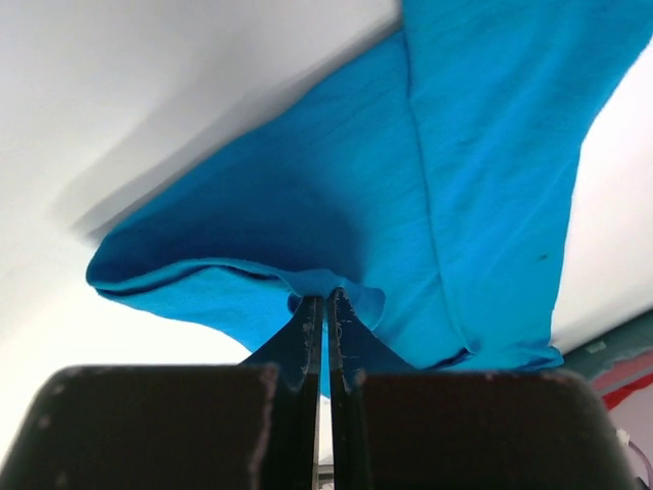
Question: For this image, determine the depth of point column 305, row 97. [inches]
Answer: About 5.4 in from the camera.

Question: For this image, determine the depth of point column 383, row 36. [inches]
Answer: About 5.3 in from the camera.

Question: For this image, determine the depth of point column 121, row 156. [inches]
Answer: About 5.3 in from the camera.

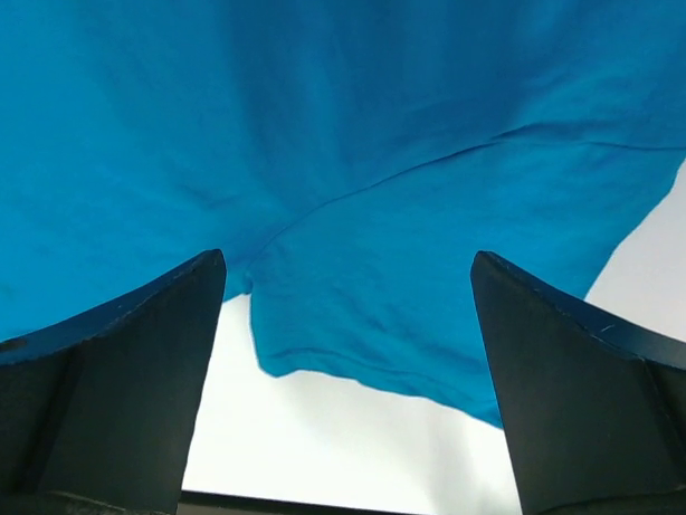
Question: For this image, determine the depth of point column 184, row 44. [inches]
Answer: About 7.1 in from the camera.

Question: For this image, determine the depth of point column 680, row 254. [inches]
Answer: About 7.9 in from the camera.

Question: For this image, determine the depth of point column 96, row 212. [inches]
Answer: About 8.8 in from the camera.

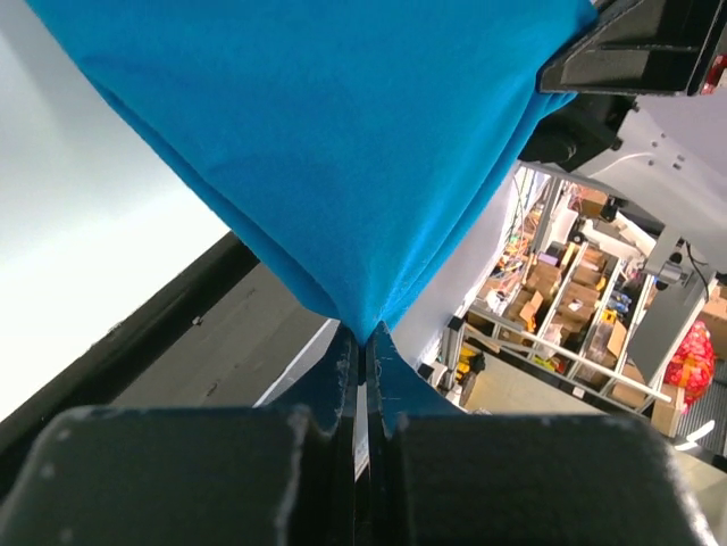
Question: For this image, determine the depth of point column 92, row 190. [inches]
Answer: About 7.2 in from the camera.

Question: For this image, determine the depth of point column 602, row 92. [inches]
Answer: About 9.8 in from the camera.

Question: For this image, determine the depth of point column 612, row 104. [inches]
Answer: About 15.9 in from the camera.

